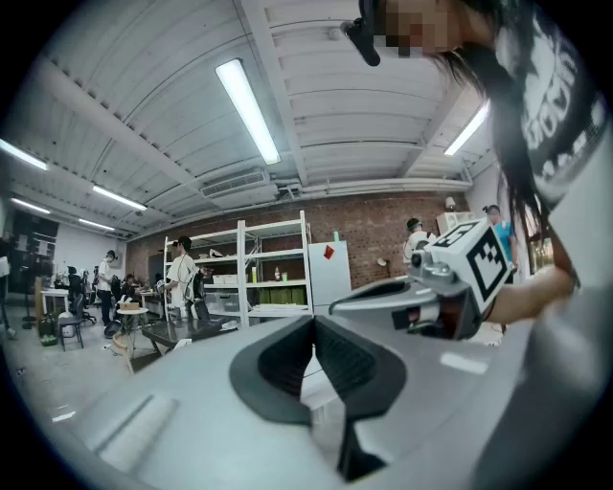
depth of the brick wall near (383, 231)
(Unit: meters) Leave out the unit. If something is missing from the image, reply None.
Answer:
2.55
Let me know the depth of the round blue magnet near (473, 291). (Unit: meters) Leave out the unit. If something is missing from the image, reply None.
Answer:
None
closer to camera: the white cabinet near (328, 273) or the surface at (411, 324)? If something is missing from the image, reply None.
Answer:
surface at (411, 324)
